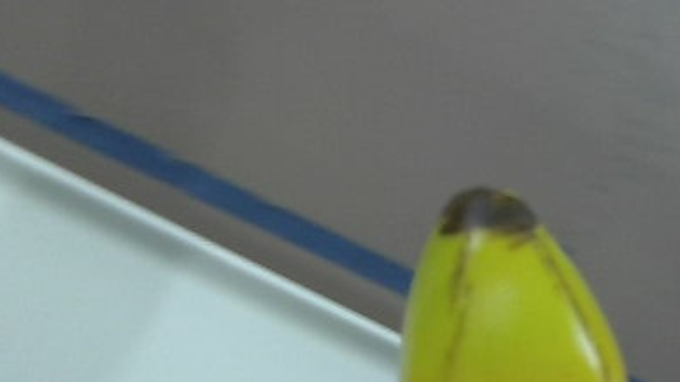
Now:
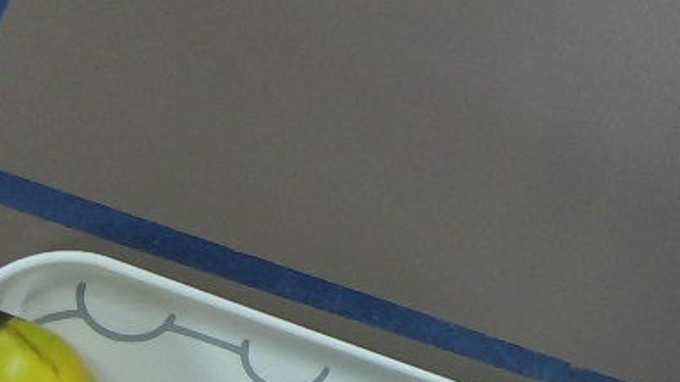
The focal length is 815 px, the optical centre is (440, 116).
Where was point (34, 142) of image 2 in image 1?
out of view
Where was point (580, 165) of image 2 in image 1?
out of view
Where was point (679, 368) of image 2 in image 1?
[225, 139]
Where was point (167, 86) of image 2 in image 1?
out of view
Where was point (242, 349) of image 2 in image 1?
out of view
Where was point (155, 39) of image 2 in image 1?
out of view
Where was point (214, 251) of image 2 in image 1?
out of view
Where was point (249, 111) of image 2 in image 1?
out of view
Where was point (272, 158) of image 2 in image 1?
out of view
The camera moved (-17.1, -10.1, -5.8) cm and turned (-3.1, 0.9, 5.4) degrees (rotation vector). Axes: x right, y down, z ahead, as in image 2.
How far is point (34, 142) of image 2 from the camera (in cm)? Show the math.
Same point in image 1: out of view, so can't triangulate
Estimated depth ~ 25.5 cm
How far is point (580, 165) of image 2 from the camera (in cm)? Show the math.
Same point in image 1: out of view, so can't triangulate
Estimated depth ~ 31.7 cm
